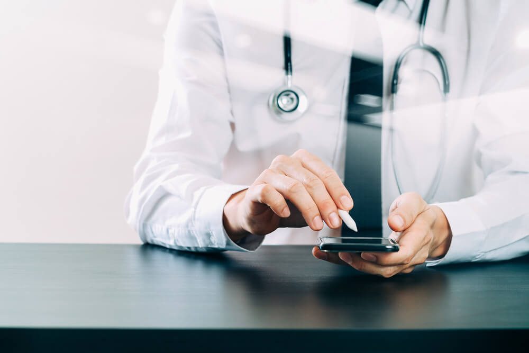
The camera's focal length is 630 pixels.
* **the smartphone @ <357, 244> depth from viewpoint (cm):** 91.4
